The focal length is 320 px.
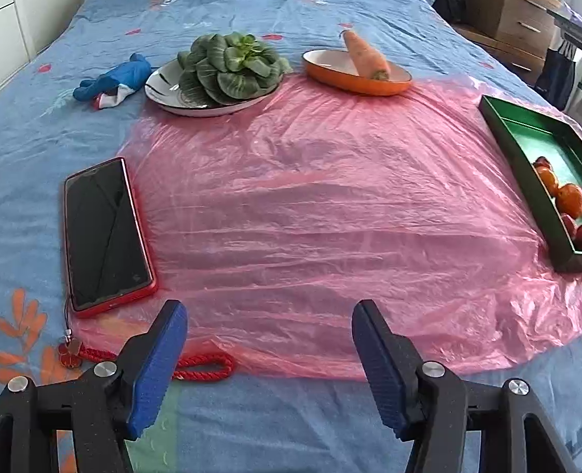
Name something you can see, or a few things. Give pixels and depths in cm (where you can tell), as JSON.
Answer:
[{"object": "white plate", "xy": [175, 94]}, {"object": "blue glove", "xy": [115, 84], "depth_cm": 33.9}, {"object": "carrot", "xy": [366, 55], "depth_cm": 41.5}, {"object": "red cord", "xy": [198, 364]}, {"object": "blue bedspread", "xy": [6, 278], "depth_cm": 20.0}, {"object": "red-cased phone", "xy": [107, 229], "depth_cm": 24.1}]

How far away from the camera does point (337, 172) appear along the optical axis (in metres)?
0.287

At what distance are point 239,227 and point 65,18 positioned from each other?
1.761 m

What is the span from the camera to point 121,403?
6.1 cm

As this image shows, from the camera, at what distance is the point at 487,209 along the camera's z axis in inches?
10.59

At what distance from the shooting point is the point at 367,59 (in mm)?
409

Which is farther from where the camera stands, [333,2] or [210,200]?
[333,2]

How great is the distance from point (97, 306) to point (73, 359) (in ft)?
0.150

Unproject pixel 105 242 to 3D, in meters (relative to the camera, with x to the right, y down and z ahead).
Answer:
(-0.154, 0.006, 0.233)

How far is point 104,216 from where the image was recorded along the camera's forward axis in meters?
0.247

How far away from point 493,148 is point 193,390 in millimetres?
418

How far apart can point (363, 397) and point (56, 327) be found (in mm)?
226

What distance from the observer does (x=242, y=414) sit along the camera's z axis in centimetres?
16.7

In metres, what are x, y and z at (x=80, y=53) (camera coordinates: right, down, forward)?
(-0.490, -0.431, 0.537)

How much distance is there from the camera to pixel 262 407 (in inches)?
6.70

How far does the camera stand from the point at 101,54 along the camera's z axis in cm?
51.4

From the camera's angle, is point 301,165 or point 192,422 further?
point 301,165

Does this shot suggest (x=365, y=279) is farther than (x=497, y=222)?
No
